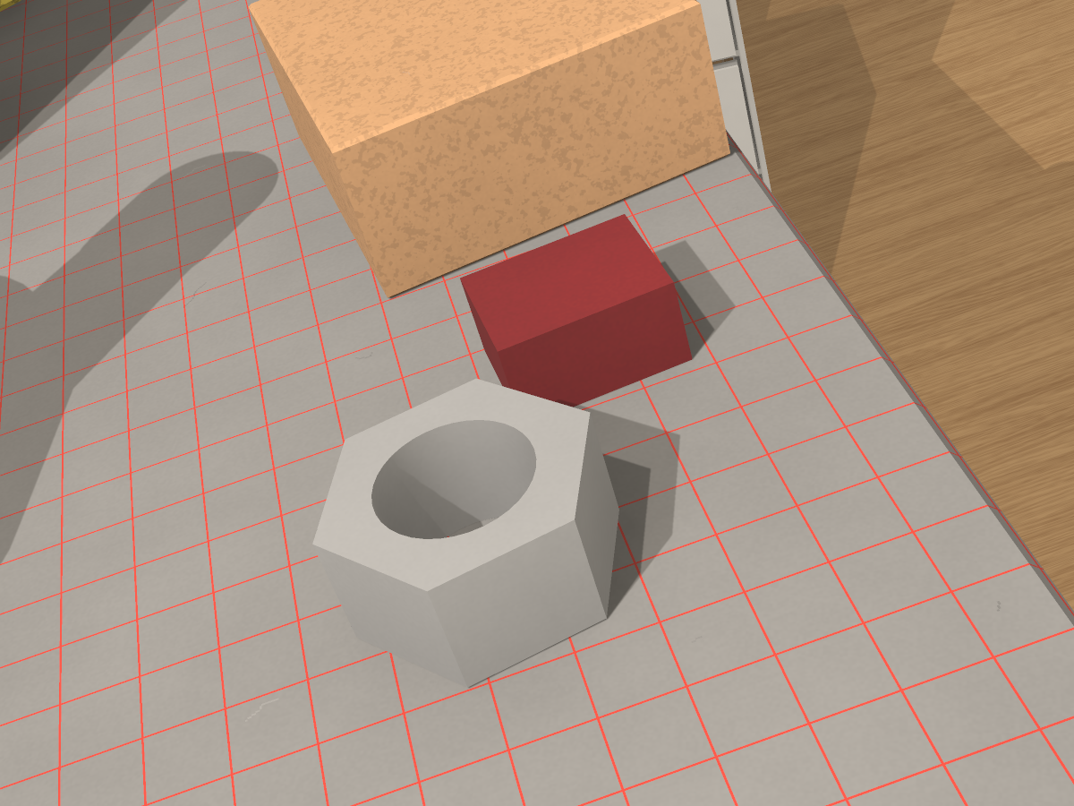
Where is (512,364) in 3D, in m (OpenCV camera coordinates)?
(-0.004, -0.006, 0.262)

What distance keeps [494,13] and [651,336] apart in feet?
0.28

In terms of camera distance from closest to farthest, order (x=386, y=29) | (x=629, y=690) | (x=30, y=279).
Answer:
(x=629, y=690)
(x=386, y=29)
(x=30, y=279)

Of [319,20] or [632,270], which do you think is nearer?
[632,270]

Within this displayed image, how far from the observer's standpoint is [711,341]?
27.5 cm

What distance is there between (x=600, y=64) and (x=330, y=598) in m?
0.11

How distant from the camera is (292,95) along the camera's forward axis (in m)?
0.33

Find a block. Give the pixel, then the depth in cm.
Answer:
[579,315], 26.2 cm

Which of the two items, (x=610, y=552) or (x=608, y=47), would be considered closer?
(x=610, y=552)

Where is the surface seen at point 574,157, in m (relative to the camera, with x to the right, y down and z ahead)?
(0.007, -0.047, 0.306)

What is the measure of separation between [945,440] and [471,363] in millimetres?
86

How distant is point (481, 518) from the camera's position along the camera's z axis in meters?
0.25

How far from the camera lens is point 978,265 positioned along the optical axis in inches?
64.88

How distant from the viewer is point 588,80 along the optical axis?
0.30 metres

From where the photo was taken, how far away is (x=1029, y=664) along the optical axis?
0.682 feet

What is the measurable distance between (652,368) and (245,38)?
0.647 ft

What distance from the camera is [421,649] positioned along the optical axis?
0.23 m

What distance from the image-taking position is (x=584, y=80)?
0.30 metres
